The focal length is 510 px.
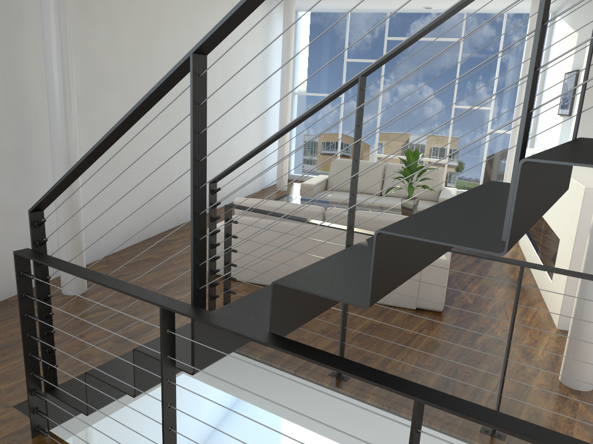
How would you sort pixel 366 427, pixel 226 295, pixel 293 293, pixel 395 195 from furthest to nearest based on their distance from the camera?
pixel 395 195, pixel 226 295, pixel 366 427, pixel 293 293

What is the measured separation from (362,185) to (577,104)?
2.21 metres

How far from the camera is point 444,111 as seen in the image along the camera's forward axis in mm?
7079

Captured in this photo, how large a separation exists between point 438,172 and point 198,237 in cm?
470

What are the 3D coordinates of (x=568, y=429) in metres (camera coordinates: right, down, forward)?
(1.10, 0.78, 2.07)

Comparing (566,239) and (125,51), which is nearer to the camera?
(566,239)

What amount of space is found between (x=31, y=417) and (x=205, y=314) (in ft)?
3.35

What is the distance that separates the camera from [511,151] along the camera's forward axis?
5.99 metres

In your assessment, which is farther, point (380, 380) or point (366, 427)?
point (366, 427)

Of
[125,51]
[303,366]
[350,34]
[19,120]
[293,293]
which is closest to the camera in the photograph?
[293,293]

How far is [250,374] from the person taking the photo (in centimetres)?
256

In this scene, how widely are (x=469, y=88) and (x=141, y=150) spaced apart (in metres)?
4.71

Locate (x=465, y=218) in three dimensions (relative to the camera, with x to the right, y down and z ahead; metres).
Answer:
(0.38, -0.04, 1.15)

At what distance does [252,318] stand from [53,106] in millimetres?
2138

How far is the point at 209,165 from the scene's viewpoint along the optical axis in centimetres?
536

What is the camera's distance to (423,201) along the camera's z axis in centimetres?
546

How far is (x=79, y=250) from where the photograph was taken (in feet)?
10.2

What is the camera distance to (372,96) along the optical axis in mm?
7311

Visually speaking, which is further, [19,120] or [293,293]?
[19,120]

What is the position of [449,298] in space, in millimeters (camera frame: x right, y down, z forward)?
(1010, 419, 3398)

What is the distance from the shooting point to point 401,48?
1.80 m

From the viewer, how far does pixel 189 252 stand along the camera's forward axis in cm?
407
